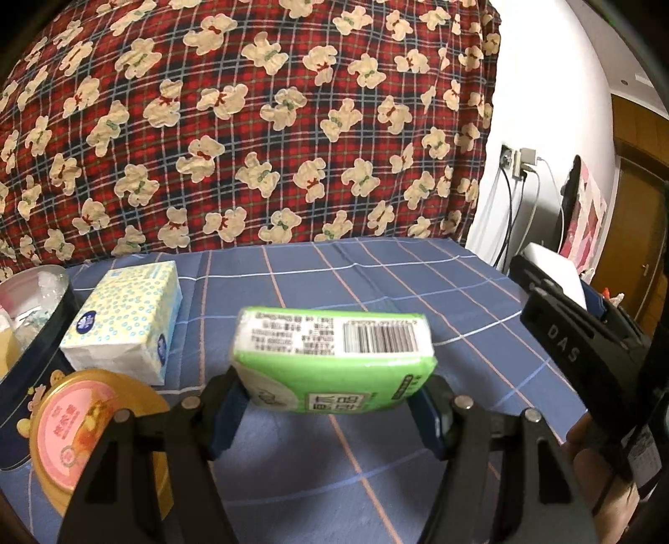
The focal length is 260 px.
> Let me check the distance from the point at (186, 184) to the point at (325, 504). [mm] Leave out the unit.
416
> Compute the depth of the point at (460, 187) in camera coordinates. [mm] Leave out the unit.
505
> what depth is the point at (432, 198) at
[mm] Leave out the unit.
519
